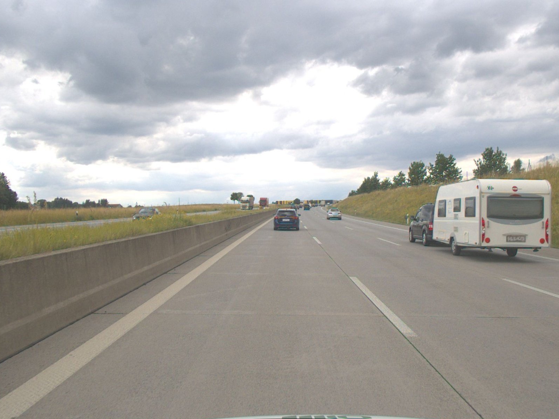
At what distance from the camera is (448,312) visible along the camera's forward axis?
840 centimetres

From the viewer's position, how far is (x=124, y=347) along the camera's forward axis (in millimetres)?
6279

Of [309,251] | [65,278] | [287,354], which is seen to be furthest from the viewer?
[309,251]

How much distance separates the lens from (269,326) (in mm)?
7474

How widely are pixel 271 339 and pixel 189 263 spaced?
9.25 m

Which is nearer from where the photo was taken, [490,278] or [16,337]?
[16,337]

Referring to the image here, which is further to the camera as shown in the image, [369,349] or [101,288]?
[101,288]

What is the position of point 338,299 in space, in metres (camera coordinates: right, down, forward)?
(1.00, 1.46, 9.57)

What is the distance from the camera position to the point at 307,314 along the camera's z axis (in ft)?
27.1

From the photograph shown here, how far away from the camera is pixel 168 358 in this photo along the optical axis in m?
5.81

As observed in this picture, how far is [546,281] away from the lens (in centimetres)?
1219

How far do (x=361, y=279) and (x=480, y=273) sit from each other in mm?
3423

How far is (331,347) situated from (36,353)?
3169 mm

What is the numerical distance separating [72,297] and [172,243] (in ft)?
22.8

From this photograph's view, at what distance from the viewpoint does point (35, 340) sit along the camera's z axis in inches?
250

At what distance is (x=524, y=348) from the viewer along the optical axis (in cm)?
620

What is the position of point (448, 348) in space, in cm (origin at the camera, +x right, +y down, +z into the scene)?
(190, 149, 628)

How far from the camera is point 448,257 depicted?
18320 millimetres

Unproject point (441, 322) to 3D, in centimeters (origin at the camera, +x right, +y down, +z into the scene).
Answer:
(224, 148, 772)

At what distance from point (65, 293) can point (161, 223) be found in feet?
27.4

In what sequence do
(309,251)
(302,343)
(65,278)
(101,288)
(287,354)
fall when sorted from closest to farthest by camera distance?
(287,354)
(302,343)
(65,278)
(101,288)
(309,251)

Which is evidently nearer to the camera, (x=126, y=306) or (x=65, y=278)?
(x=65, y=278)

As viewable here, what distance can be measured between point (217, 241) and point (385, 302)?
14.7 m
